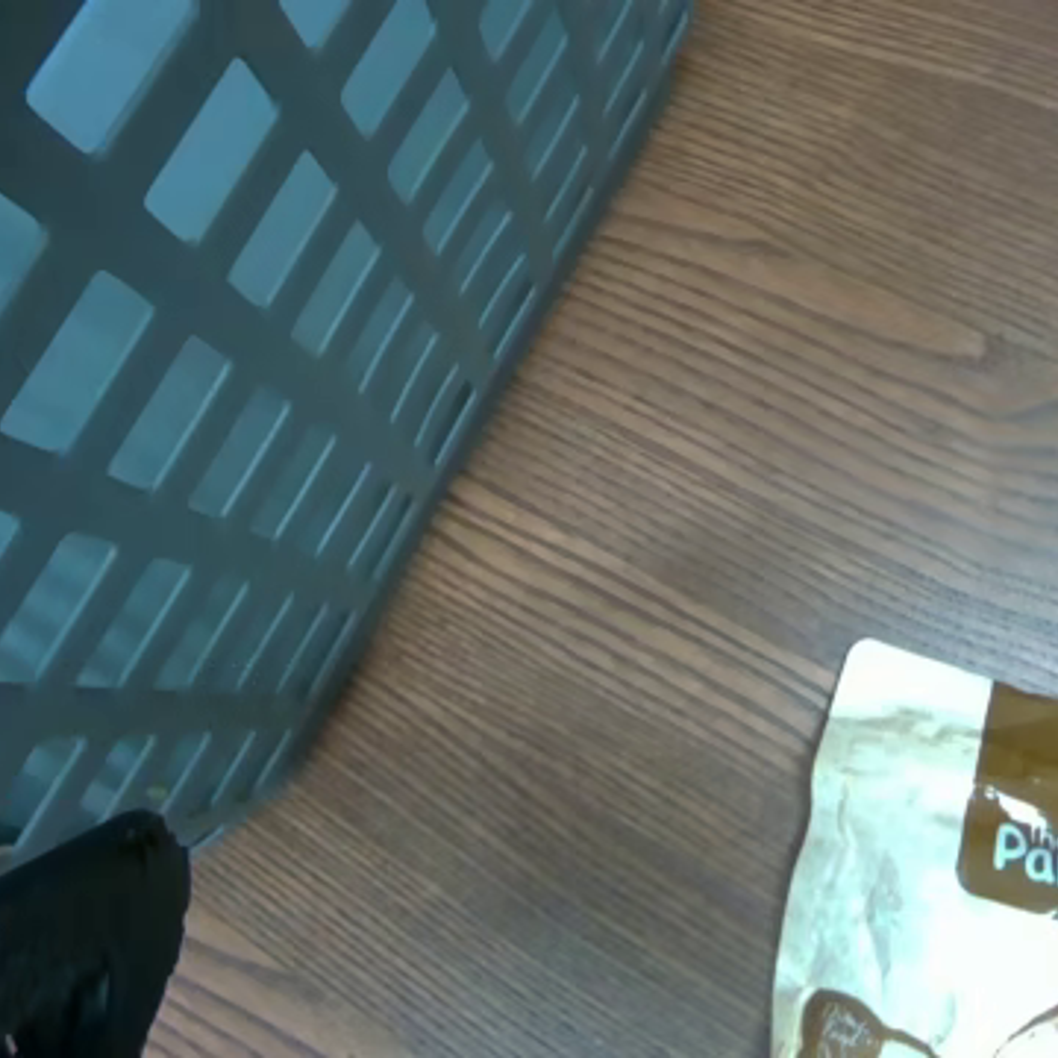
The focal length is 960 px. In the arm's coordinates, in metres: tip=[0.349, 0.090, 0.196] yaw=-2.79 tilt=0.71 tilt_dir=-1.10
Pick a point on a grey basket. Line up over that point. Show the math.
Grey basket: pixel (157, 239)
Going straight down, the gripper lands at: (734, 808)
Gap right in the picture ~ -0.078 m
Gap up in the picture ~ 0.084 m
Picture right, in the arm's axes = (cos(yaw), sin(yaw)) = (cos(-2.79), sin(-2.79)) = (-0.939, -0.344)
Picture up, in the arm's axes = (-sin(yaw), cos(yaw)) = (0.344, -0.939)
Move = gap right * picture right + gap up * picture up = -0.078 * (-0.939, -0.344) + 0.084 * (0.344, -0.939) = (0.102, -0.052) m
New position = tip + move = (0.349, 0.090) + (0.102, -0.052) = (0.451, 0.038) m
Distance to move = sqrt(0.102**2 + (-0.052)**2) = 0.114 m
Lined up to begin with (within 0.02 m)? 0.114 >= 0.02, so no
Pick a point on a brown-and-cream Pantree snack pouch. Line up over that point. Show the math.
Brown-and-cream Pantree snack pouch: pixel (1018, 809)
Going straight down, the gripper lands at: (734, 808)
Gap right in the picture ~ 0.080 m
Gap up in the picture ~ 0.000 m
Picture right, in the arm's axes = (cos(yaw), sin(yaw)) = (cos(-2.79), sin(-2.79)) = (-0.939, -0.344)
Picture up, in the arm's axes = (-sin(yaw), cos(yaw)) = (0.344, -0.939)
Move = gap right * picture right + gap up * picture up = 0.080 * (-0.939, -0.344) + 0.000 * (0.344, -0.939) = (-0.075, -0.028) m
New position = tip + move = (0.349, 0.090) + (-0.075, -0.028) = (0.274, 0.062) m
Distance to move = sqrt((-0.075)**2 + (-0.028)**2) = 0.080 m
Lined up to begin with (within 0.02 m)? 0.080 >= 0.02, so no
